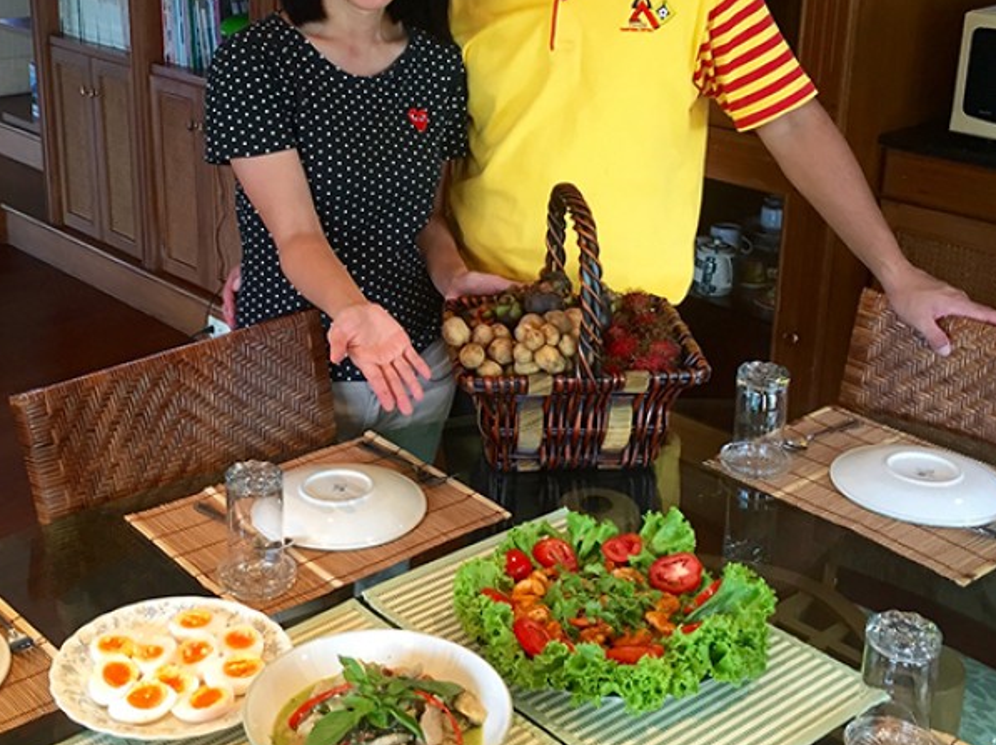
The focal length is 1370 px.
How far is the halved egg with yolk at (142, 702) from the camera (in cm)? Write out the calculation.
Edge pixels: (109, 704), (173, 704)
True size ~ 5.5 cm
Size in pixels = 173 - 109 = 64 px
Depth = focal length * true size / size in pixels = 1370 * 5.5 / 64 = 117.7 cm
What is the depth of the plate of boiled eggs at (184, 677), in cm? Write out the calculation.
Edge pixels: (57, 651), (288, 650)
True size ~ 20.5 cm
Size in pixels = sqrt((288 - 57)**2 + (651 - 650)**2) = 231 px
Depth = focal length * true size / size in pixels = 1370 * 20.5 / 231 = 121.6 cm
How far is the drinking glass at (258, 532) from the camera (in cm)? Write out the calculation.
Edge pixels: (258, 460), (257, 605)
True size ~ 15.0 cm
Size in pixels = sqrt((258 - 257)**2 + (605 - 460)**2) = 145 px
Depth = focal length * true size / size in pixels = 1370 * 15.0 / 145 = 141.7 cm
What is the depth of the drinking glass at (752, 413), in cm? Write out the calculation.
Edge pixels: (774, 362), (750, 479)
True size ~ 14.3 cm
Size in pixels = sqrt((774 - 750)**2 + (479 - 362)**2) = 119 px
Depth = focal length * true size / size in pixels = 1370 * 14.3 / 119 = 164.6 cm
